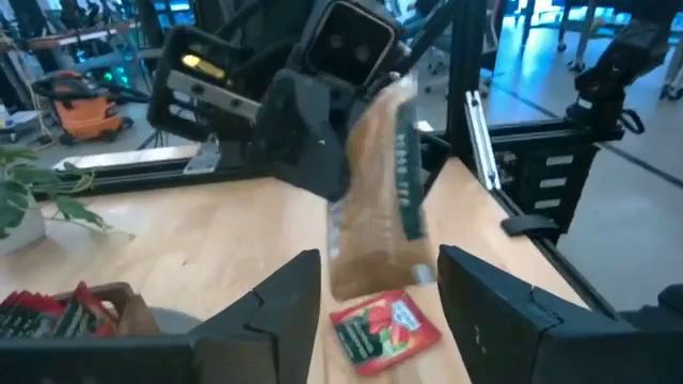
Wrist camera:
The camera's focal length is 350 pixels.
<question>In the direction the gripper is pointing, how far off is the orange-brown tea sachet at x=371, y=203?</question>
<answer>Around 15 millimeters</answer>
